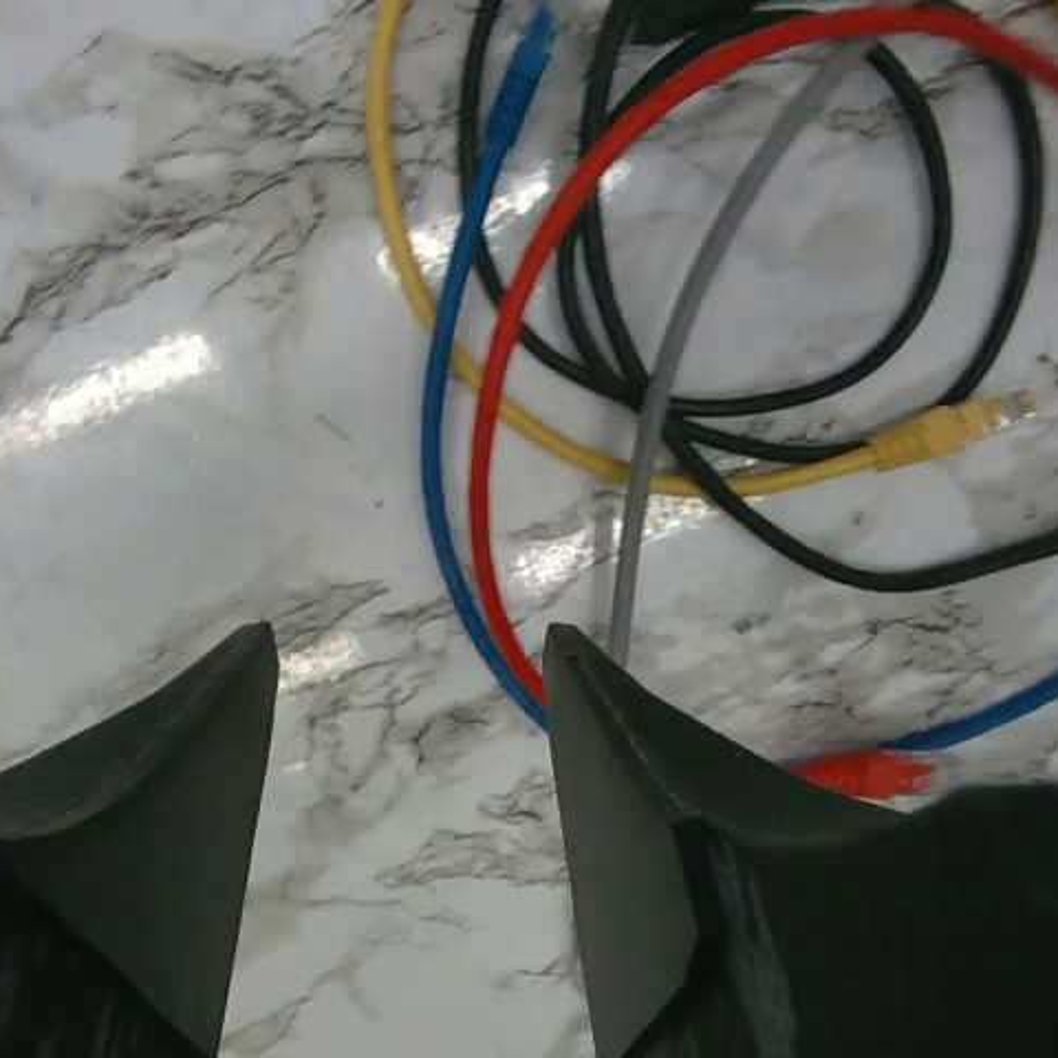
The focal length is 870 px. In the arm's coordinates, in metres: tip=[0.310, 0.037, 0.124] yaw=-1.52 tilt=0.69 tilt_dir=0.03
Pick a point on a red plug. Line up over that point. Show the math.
Red plug: at (869, 772)
Spot straight below the gripper: (414, 534)
Offset right in the picture ~ 0.136 m
Offset up in the picture ~ -0.073 m
Picture right, in the arm's axes = (cos(yaw), sin(yaw)) = (cos(-1.52), sin(-1.52)) = (0.051, -0.999)
Picture up, in the arm's axes = (-sin(yaw), cos(yaw)) = (0.999, 0.051)
Move = offset right * picture right + offset up * picture up = 0.136 * (0.051, -0.999) + (-0.073) * (0.999, 0.051) = (-0.066, -0.140) m
Target = tip + move = (0.310, 0.037) + (-0.066, -0.140) = (0.244, -0.103) m
Distance to move = sqrt((-0.066)**2 + (-0.140)**2) = 0.155 m
Lined up before the move (within 0.02 m)? 0.155 >= 0.02, so no
